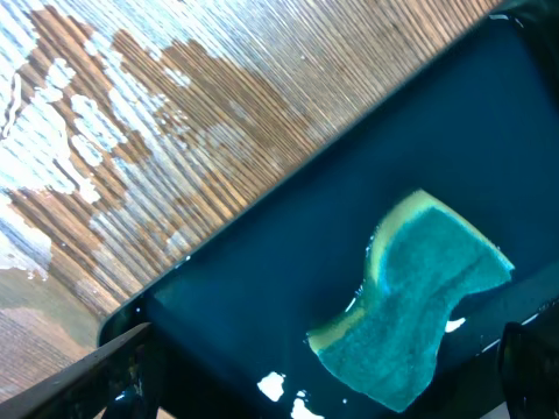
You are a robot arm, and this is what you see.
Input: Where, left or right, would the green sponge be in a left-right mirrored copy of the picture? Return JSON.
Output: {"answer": "left"}
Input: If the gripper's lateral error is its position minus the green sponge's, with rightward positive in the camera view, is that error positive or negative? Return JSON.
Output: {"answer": "negative"}
